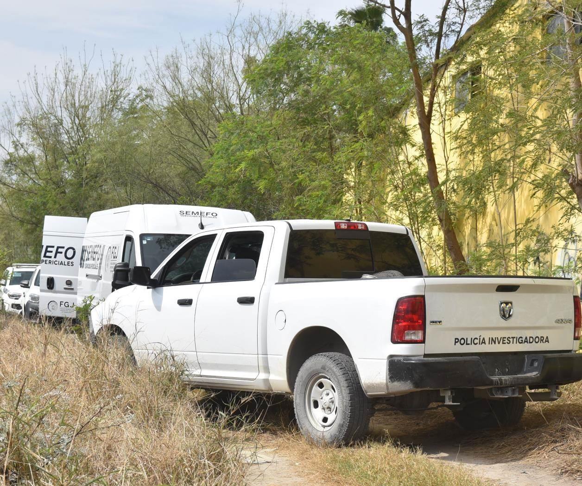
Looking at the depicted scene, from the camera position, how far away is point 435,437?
7230mm

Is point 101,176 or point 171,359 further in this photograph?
point 101,176

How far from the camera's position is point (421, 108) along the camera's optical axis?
41.8 ft

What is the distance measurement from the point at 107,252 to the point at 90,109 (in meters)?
22.4

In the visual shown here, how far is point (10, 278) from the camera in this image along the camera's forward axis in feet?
65.5

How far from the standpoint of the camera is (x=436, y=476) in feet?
17.0

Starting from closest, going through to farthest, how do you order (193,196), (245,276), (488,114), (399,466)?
(399,466)
(245,276)
(488,114)
(193,196)

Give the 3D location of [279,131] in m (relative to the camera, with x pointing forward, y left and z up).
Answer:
(18.59, 0.29, 2.76)

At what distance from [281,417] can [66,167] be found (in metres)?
28.0

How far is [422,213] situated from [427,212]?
17 cm

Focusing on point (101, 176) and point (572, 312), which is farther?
point (101, 176)

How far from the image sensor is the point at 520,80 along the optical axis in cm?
957

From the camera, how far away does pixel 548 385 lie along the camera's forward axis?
6410 millimetres

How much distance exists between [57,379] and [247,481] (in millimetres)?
2550

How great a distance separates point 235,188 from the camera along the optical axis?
2166 centimetres

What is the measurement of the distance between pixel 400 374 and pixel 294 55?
14.2 meters

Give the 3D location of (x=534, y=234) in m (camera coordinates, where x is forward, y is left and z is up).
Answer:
(11.02, -3.56, 0.13)

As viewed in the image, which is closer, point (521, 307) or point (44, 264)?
point (521, 307)

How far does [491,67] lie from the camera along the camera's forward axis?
10.5 meters

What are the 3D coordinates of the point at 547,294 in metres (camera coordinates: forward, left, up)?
(6.36, -2.17, -0.44)

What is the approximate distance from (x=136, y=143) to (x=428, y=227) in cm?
1815

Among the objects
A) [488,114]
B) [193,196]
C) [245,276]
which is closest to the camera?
[245,276]

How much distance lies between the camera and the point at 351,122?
15.7 m
